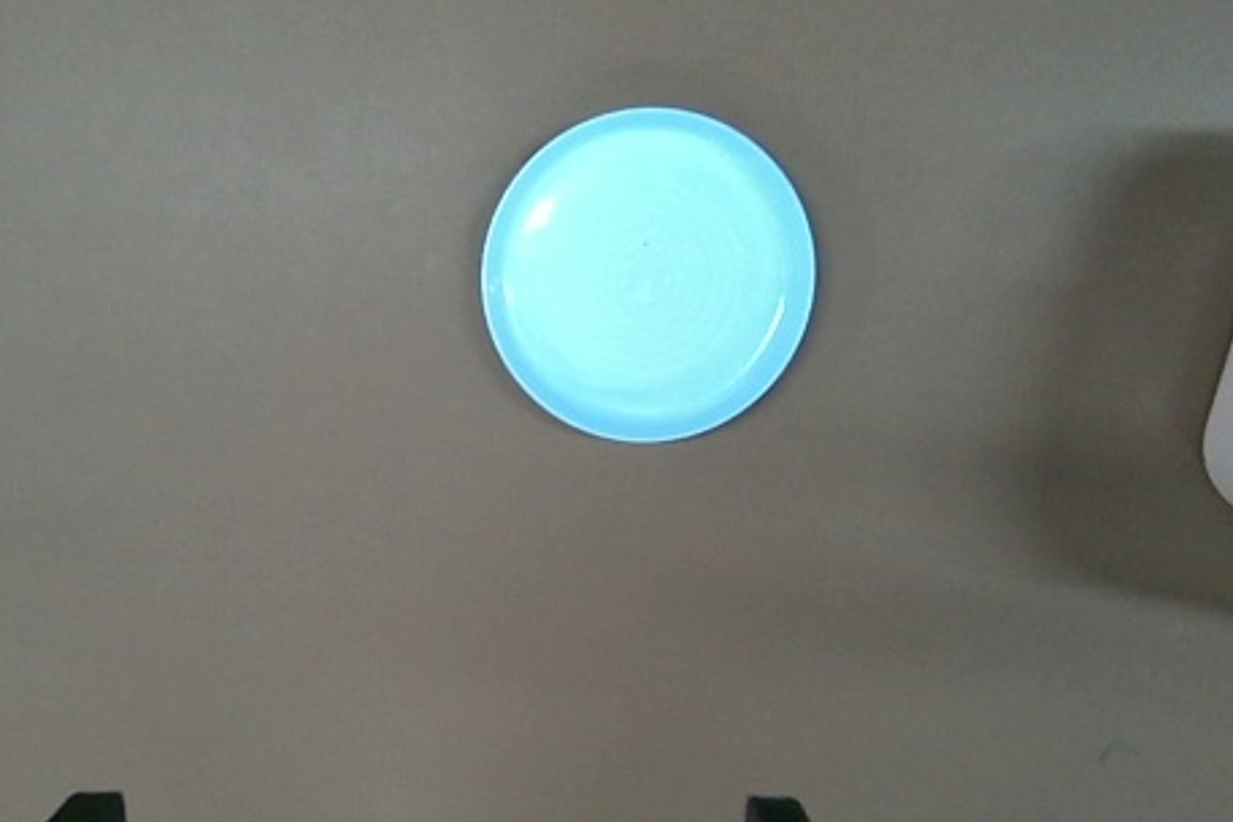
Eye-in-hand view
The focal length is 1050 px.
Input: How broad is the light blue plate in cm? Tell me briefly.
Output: The light blue plate: about 18.6 cm.
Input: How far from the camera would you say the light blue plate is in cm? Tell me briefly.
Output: Its depth is about 59.8 cm.
